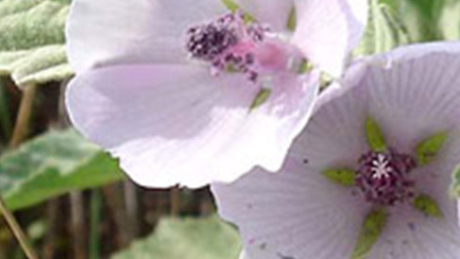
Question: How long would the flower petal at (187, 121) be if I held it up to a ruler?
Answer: 28 millimeters

